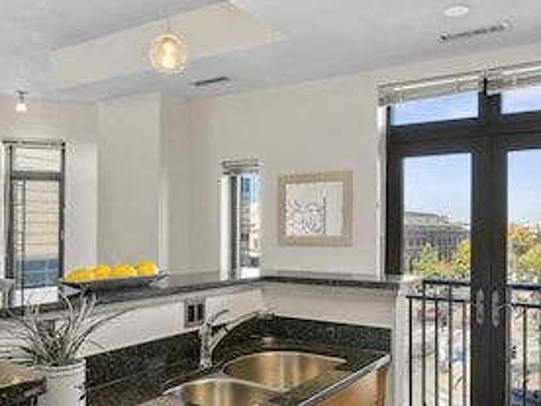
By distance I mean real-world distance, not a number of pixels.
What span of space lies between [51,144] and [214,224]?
2.55m

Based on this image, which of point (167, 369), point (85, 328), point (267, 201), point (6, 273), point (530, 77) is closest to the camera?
point (85, 328)

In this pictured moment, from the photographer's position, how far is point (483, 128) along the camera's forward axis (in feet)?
10.7

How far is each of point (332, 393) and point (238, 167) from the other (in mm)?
3193

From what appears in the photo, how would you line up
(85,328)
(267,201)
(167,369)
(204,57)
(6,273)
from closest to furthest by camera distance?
(85,328)
(167,369)
(204,57)
(267,201)
(6,273)

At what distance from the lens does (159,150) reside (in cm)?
457

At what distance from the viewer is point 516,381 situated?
3076mm

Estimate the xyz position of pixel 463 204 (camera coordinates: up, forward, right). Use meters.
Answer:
(-0.02, 3.35, 1.36)

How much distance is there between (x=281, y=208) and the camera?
13.8ft

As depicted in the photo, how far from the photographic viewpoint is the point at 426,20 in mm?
2775

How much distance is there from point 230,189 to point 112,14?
68.2 inches

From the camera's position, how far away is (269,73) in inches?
154

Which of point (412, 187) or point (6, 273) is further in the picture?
point (6, 273)

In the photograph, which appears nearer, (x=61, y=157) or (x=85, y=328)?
(x=85, y=328)

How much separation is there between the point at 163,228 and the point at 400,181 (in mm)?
2147

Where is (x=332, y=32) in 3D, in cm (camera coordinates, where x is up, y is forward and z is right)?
(101, 302, 39)

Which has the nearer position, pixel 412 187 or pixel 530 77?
pixel 530 77

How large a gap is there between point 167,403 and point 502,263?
97.8 inches

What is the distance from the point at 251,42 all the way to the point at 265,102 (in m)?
1.05

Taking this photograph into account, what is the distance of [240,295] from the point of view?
2342 mm

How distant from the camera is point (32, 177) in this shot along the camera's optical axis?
19.9ft

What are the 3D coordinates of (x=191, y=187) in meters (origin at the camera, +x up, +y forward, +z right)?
(0.13, 4.82, -0.71)

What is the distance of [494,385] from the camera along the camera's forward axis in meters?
3.11
